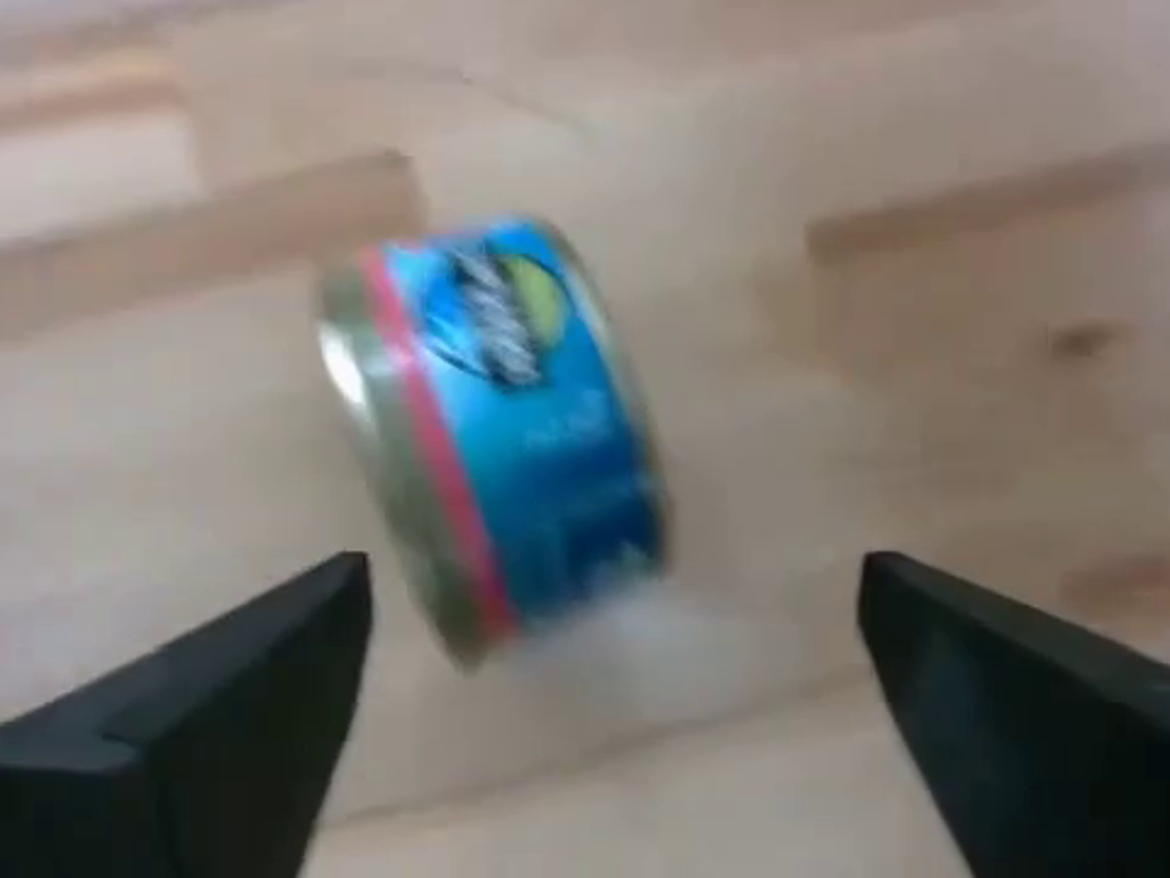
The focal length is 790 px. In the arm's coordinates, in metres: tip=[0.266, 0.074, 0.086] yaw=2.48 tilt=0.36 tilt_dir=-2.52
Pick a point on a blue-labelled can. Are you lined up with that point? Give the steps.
Blue-labelled can: at (491, 440)
Spot straight below the gripper: (596, 562)
Error right in the picture ≈ -0.017 m
Error up in the picture ≈ 0.021 m
Picture right, in the arm's axes = (cos(yaw), sin(yaw)) = (cos(2.48), sin(2.48)) = (-0.789, 0.614)
Picture up, in the arm's axes = (-sin(yaw), cos(yaw)) = (-0.614, -0.789)
Move = error right × picture right + error up × picture up = -0.017 × (-0.789, 0.614) + 0.021 × (-0.614, -0.789) = (0.001, -0.027) m
Target = tip + move = (0.266, 0.074) + (0.001, -0.027) = (0.267, 0.047) m
Length of the move = √(0.001² + (-0.027)²) = 0.027 m
Lined up (within 0.02 m)? 0.027 ≥ 0.02, so no
